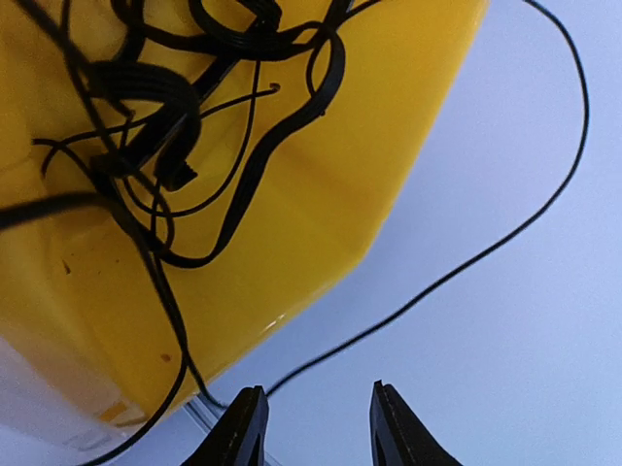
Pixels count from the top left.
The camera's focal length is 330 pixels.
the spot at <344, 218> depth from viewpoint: 12.7 cm.
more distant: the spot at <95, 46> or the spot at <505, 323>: The spot at <505, 323>.
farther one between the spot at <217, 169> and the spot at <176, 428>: The spot at <176, 428>.
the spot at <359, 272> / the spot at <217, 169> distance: 19.2 cm.
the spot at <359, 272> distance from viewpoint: 29.7 cm.
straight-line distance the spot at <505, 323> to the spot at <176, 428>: 39.0 cm.
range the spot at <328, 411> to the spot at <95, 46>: 35.6 cm.
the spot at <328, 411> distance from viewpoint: 31.7 cm.
